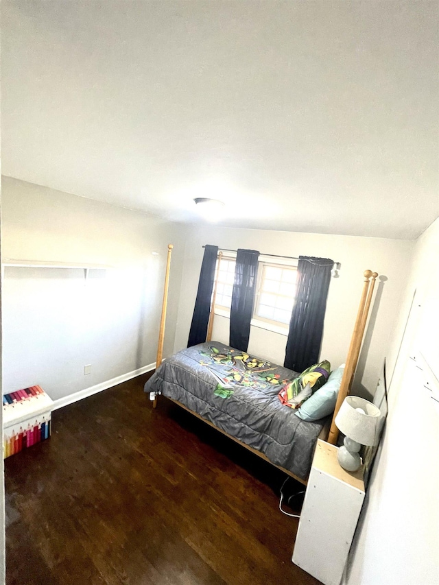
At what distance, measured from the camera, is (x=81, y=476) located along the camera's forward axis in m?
2.15

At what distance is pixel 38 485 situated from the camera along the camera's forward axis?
2033 mm

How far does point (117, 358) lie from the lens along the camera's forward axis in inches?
136

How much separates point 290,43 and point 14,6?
21.0 inches

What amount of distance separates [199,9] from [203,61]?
13 centimetres

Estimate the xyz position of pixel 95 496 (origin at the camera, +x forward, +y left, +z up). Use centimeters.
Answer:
(200, 95, -157)

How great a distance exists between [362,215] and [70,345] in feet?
10.1

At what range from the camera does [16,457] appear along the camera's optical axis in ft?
7.38

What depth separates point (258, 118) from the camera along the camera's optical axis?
76 centimetres

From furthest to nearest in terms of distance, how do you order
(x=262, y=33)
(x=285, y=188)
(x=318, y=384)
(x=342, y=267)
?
1. (x=342, y=267)
2. (x=318, y=384)
3. (x=285, y=188)
4. (x=262, y=33)

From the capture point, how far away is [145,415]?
9.82ft

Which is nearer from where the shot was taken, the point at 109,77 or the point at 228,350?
the point at 109,77

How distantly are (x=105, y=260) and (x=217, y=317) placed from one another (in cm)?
174

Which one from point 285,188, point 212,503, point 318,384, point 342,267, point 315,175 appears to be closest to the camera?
point 315,175

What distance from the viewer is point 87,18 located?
1.68 ft

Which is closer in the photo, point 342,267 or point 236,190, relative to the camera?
point 236,190

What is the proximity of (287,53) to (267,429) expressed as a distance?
243 centimetres

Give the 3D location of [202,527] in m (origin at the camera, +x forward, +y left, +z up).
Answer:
(1.88, 0.13, -1.69)

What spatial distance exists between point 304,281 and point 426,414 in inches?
92.4

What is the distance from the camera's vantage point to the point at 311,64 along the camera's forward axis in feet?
1.77

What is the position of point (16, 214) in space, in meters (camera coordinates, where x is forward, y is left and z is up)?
(2.26, 1.75, 0.67)

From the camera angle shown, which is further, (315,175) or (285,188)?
(285,188)

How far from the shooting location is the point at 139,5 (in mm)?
459
